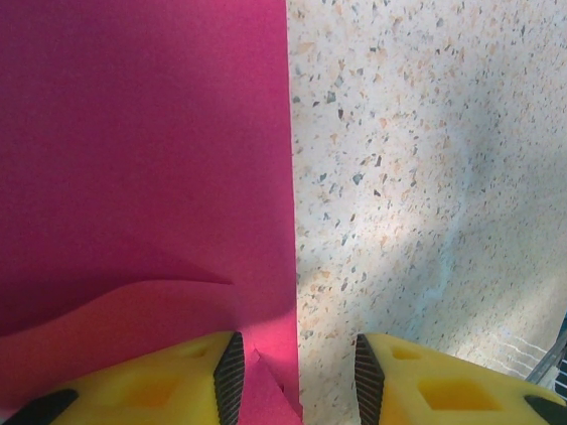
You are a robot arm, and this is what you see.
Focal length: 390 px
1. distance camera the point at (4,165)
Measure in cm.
5.4 cm
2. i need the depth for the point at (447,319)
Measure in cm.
19.5 cm
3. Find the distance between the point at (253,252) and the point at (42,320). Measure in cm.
4.1 cm
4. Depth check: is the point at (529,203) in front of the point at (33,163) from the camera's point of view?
No
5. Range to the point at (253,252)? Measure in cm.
8.8 cm
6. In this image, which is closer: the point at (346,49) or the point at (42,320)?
The point at (42,320)
